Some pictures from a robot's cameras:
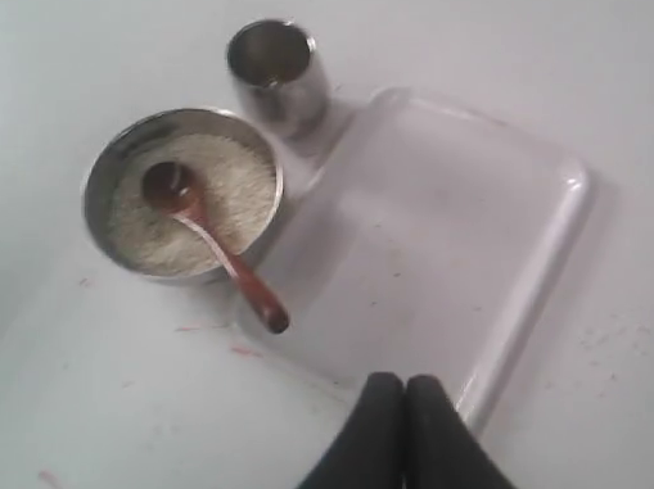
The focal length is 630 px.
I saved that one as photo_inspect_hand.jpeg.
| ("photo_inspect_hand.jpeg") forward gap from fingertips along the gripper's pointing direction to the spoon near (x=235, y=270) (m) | 0.298 |
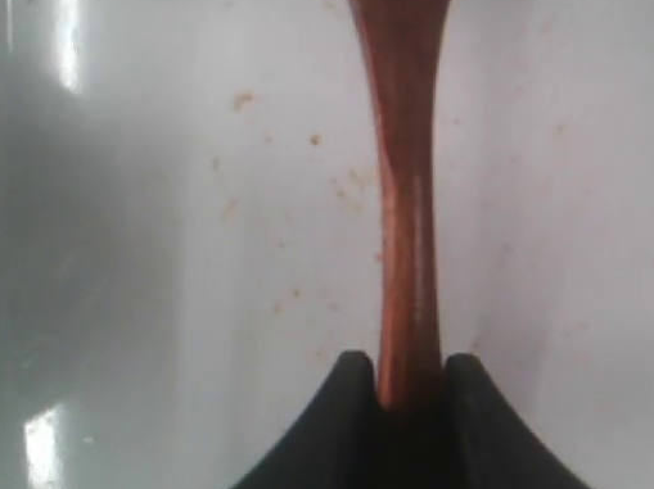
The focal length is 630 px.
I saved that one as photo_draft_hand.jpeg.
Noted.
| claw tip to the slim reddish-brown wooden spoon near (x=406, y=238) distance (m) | 0.041 |
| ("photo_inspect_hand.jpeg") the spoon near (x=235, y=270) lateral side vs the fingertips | left |
